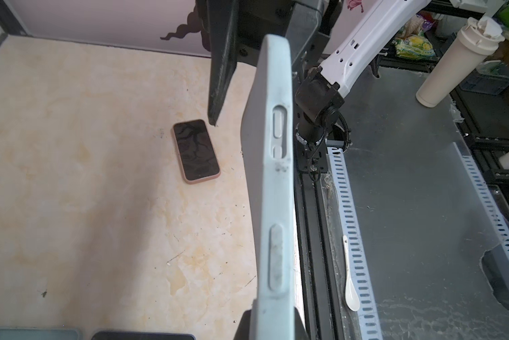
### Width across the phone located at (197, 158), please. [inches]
Roughly 2.8 inches.

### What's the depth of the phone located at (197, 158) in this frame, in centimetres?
47.6 centimetres or so.

